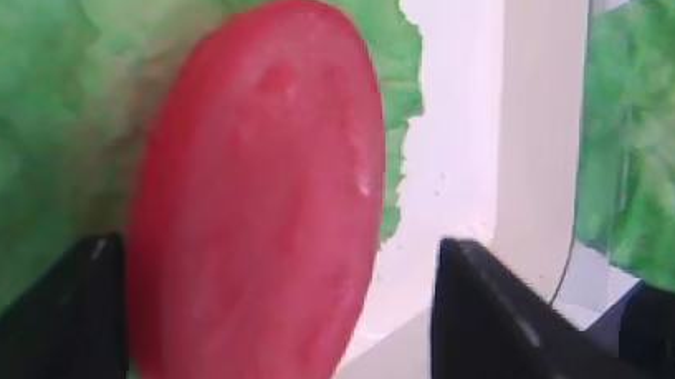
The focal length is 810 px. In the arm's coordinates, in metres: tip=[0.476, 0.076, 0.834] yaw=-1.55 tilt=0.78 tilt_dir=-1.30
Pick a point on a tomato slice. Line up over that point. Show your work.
Tomato slice: pixel (262, 220)
Spot straight below the gripper: (248, 254)
Error right in the picture ~ 0.004 m
Error up in the picture ~ 0.004 m
Picture right, in the arm's axes = (cos(yaw), sin(yaw)) = (cos(-1.55), sin(-1.55)) = (0.021, -1.000)
Picture up, in the arm's axes = (-sin(yaw), cos(yaw)) = (1.000, 0.021)
Move = error right * picture right + error up * picture up = 0.004 * (0.021, -1.000) + 0.004 * (1.000, 0.021) = (0.004, -0.004) m
Target = tip + move = (0.476, 0.076) + (0.004, -0.004) = (0.480, 0.072) m
Length of the move = sqrt(0.004**2 + (-0.004)**2) = 0.006 m
Lined up before the move (within 0.02 m)? 0.006 < 0.02, so yes
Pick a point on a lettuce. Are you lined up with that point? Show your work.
Lettuce: pixel (78, 38)
Spot straight below the gripper: (248, 254)
Error right in the picture ~ -0.012 m
Error up in the picture ~ 0.032 m
Picture right, in the arm's axes = (cos(yaw), sin(yaw)) = (cos(-1.55), sin(-1.55)) = (0.021, -1.000)
Picture up, in the arm's axes = (-sin(yaw), cos(yaw)) = (1.000, 0.021)
Move = error right * picture right + error up * picture up = -0.012 * (0.021, -1.000) + 0.032 * (1.000, 0.021) = (0.032, 0.013) m
Target = tip + move = (0.476, 0.076) + (0.032, 0.013) = (0.508, 0.089) m
Length of the move = sqrt(0.032**2 + 0.013**2) = 0.035 m
Lined up (within 0.02 m)? 0.035 >= 0.02, so no
